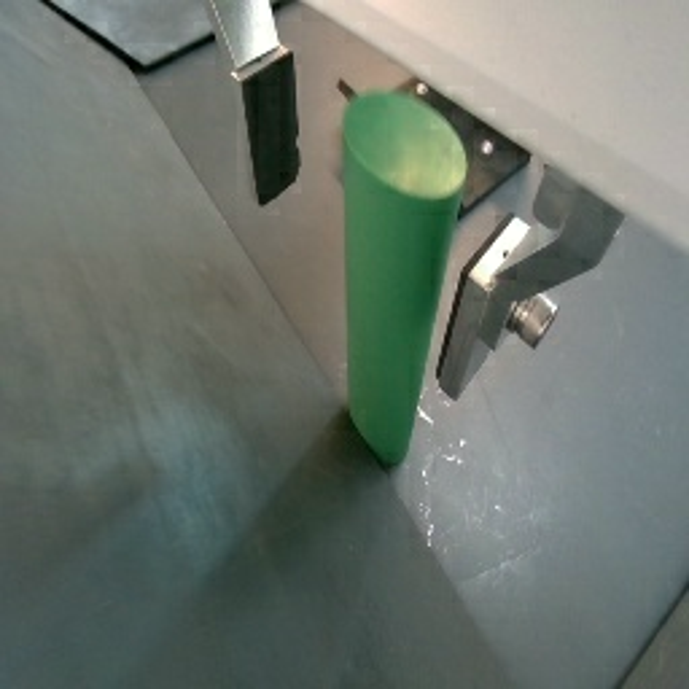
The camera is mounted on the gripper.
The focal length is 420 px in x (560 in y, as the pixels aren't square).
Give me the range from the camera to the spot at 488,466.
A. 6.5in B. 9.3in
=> B. 9.3in
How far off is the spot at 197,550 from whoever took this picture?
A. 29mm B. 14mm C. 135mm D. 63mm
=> C. 135mm
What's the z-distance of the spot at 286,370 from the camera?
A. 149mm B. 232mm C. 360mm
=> B. 232mm
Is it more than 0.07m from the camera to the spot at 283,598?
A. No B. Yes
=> B. Yes
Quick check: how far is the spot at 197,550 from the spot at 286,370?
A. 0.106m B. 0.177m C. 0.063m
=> A. 0.106m
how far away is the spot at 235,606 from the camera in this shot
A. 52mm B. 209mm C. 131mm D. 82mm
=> C. 131mm
